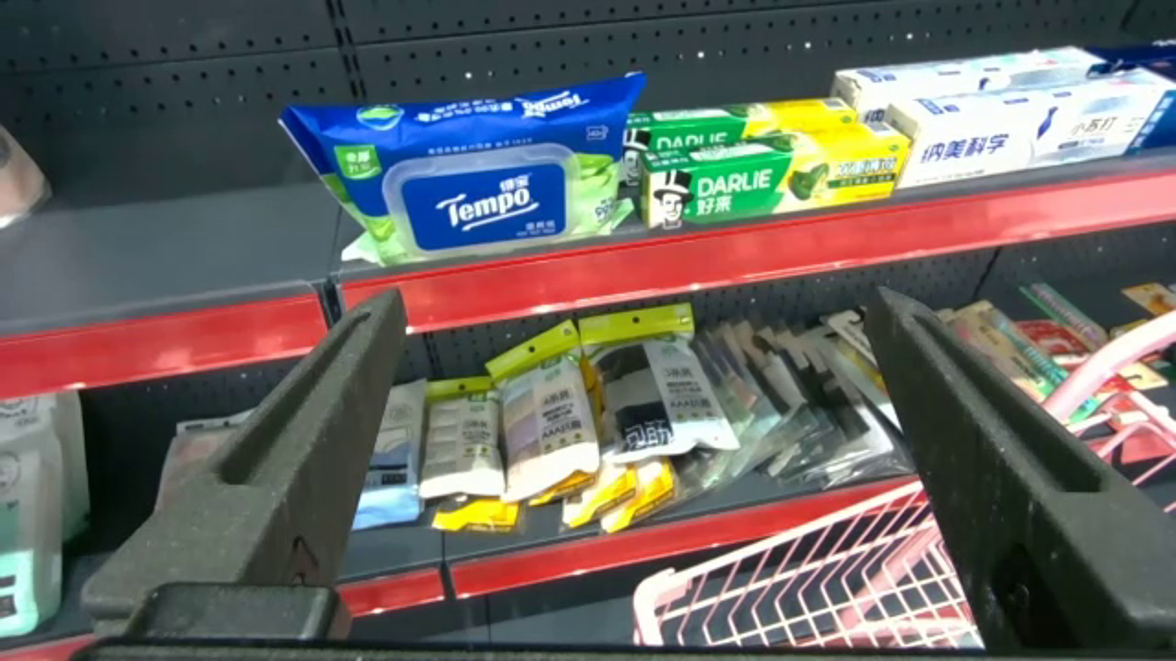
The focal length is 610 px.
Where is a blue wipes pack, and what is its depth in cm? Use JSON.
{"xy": [484, 175], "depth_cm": 36.7}
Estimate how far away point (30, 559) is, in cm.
63.8
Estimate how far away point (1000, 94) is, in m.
0.51
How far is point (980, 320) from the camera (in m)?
1.05
